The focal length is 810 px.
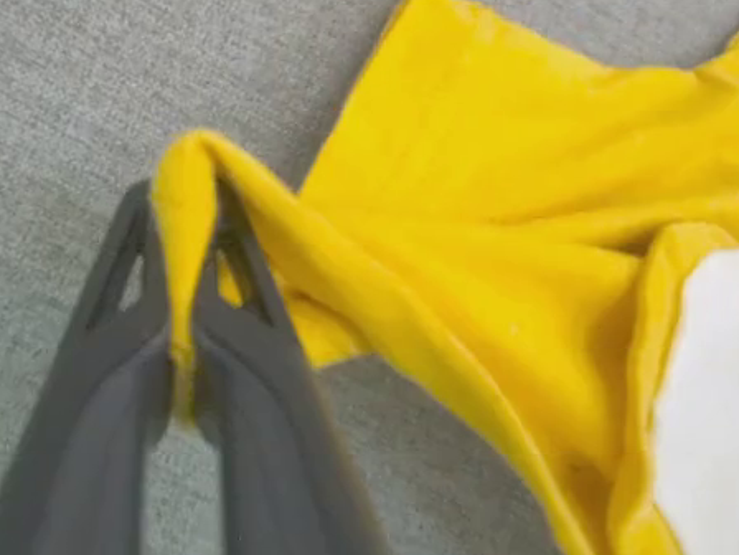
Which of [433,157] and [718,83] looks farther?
[718,83]

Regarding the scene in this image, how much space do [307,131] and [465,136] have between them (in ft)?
0.11

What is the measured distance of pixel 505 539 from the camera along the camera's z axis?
0.19m

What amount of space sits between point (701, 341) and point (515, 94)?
0.202 feet

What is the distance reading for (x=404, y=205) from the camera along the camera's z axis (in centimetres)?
16.8

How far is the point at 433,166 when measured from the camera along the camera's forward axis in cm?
17.1

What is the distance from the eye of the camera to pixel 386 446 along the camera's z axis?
0.569 feet

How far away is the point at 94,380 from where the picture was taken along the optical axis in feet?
0.24

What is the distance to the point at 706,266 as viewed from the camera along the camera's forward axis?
0.19m

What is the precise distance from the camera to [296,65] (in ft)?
0.54

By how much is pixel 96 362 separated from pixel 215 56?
9.4 cm

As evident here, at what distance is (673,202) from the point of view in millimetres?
195

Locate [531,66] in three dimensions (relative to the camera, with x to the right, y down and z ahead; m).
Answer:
(0.034, -0.045, 0.180)

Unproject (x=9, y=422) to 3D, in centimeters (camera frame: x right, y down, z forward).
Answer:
(-6.2, 2.6, 13.6)

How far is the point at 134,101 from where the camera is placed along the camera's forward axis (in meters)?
0.15

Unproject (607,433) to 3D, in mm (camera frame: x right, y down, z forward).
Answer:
(43, 28, 175)

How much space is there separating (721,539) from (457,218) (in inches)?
3.12

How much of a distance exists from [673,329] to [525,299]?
32mm

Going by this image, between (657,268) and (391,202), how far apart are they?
0.182 ft
